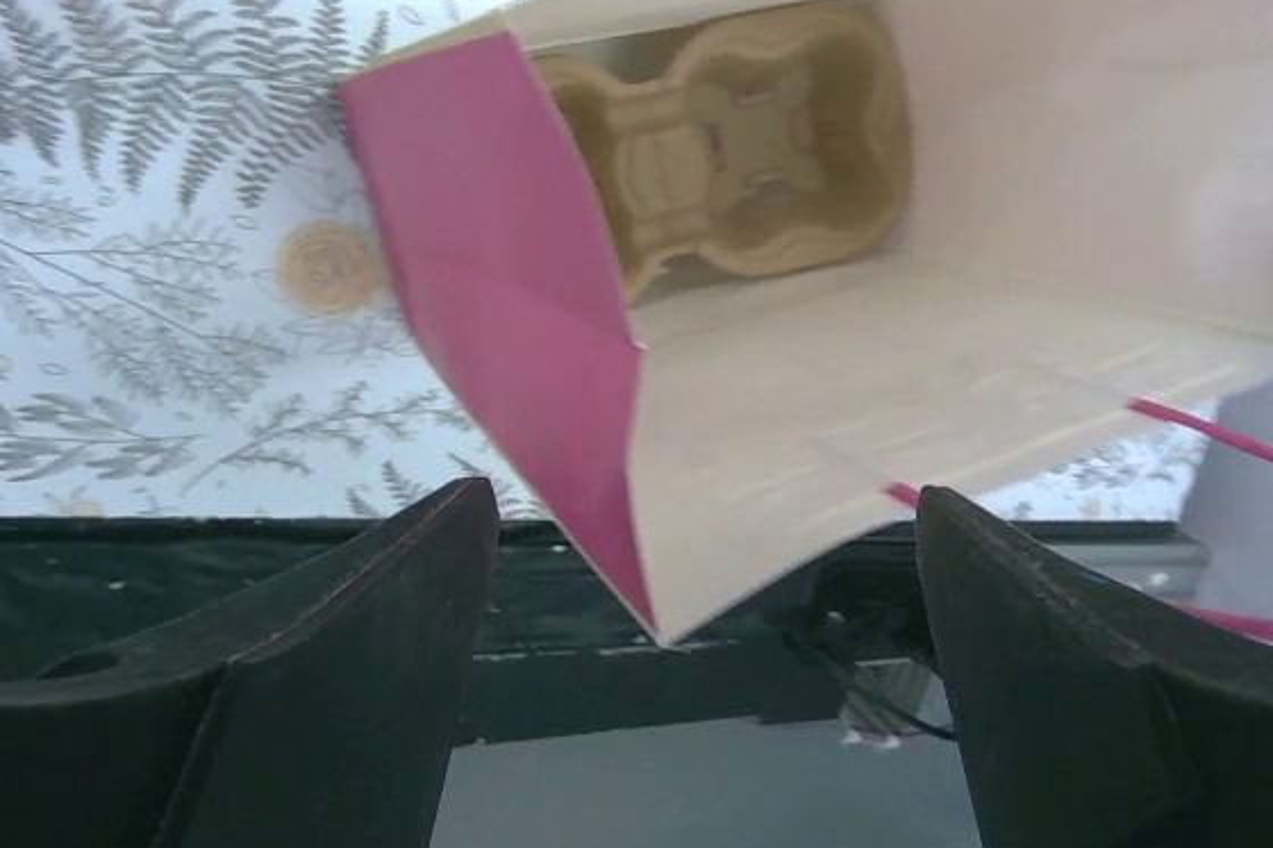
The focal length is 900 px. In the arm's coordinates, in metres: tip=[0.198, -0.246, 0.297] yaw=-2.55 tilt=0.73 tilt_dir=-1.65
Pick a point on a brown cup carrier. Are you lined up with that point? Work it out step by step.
Brown cup carrier: at (728, 142)
Where the gripper would land if lowered vertically: (410, 274)
Gap right in the picture ~ 0.139 m
Gap up in the picture ~ 0.047 m
Picture right, in the arm's axes = (cos(yaw), sin(yaw)) = (cos(-2.55), sin(-2.55)) = (-0.830, -0.558)
Picture up, in the arm's axes = (-sin(yaw), cos(yaw)) = (0.558, -0.830)
Move = gap right * picture right + gap up * picture up = 0.139 * (-0.830, -0.558) + 0.047 * (0.558, -0.830) = (-0.089, -0.117) m
Target = tip + move = (0.198, -0.246) + (-0.089, -0.117) = (0.109, -0.363) m
Distance to move = sqrt((-0.089)**2 + (-0.117)**2) = 0.147 m
Lined up (within 0.02 m)? 0.147 >= 0.02, so no
